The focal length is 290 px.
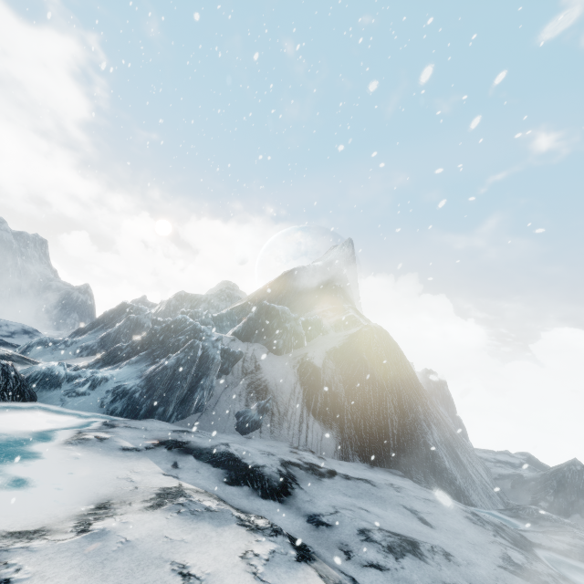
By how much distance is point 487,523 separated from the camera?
10812 millimetres

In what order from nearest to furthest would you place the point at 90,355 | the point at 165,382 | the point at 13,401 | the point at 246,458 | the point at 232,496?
the point at 232,496 < the point at 246,458 < the point at 13,401 < the point at 165,382 < the point at 90,355

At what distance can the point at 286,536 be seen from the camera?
5.10 meters

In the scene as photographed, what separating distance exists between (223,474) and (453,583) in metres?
5.70

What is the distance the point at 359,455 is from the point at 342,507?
8.92 metres

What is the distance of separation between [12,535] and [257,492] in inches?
208

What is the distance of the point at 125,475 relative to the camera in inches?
273

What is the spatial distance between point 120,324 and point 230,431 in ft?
61.6

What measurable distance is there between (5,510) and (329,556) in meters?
5.54

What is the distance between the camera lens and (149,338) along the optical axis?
1848 centimetres

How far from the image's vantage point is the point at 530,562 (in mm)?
7855

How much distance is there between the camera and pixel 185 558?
393 centimetres

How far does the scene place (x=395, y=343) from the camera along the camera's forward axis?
2578cm

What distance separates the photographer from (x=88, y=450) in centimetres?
789

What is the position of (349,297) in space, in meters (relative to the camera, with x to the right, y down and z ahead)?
(8.14, 0.85, 41.66)

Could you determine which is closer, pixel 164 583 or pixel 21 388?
pixel 164 583

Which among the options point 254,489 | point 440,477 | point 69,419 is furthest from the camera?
point 440,477

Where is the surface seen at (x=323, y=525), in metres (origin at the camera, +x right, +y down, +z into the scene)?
(0.74, 5.50, 6.88)

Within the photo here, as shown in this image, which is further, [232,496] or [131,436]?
[131,436]

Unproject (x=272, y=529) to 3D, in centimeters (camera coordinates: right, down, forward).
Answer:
(-34, 415, 510)

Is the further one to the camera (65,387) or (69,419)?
(65,387)

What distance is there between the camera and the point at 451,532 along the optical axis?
29.0ft

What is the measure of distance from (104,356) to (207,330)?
6.27m
